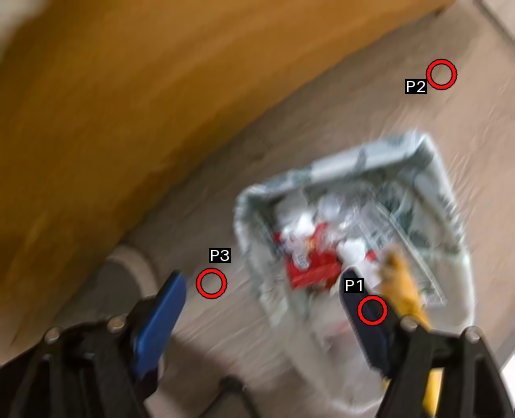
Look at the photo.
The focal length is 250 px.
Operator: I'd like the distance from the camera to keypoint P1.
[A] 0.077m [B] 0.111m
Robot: A
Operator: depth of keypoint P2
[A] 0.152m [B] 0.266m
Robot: B
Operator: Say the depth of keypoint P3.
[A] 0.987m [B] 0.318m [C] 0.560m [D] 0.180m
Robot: B
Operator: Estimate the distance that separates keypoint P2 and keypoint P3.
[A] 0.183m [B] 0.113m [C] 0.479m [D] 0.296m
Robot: C
